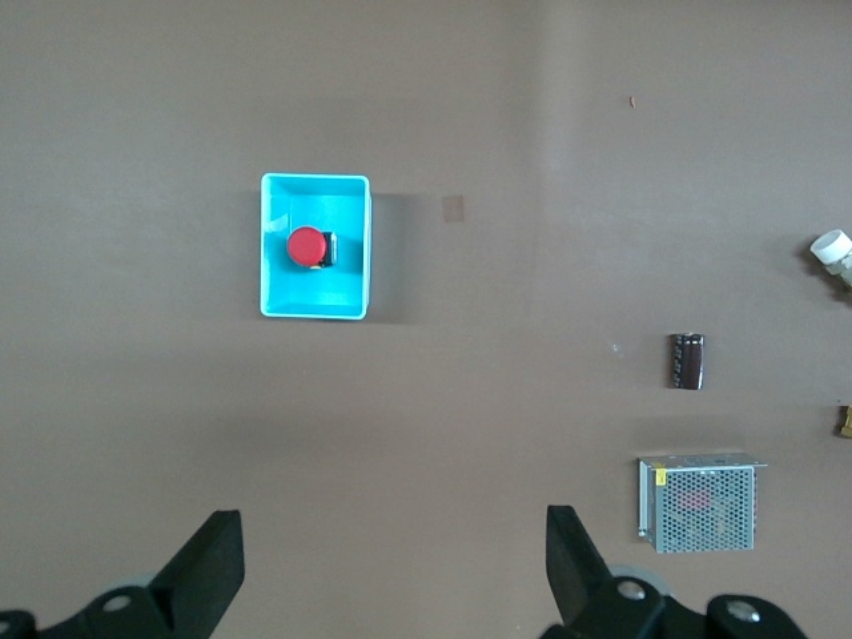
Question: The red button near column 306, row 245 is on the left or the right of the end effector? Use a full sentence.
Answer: To grasp the red button near column 306, row 245, the jaws have to slide left.

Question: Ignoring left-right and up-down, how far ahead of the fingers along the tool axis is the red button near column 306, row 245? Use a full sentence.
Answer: To be level with the red button near column 306, row 245, the gripper must still advance 36.0 cm.

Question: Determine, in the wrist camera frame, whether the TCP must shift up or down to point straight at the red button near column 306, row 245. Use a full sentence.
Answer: From the wrist cam's viewpoint, getting the tool on the red button near column 306, row 245 means going up.

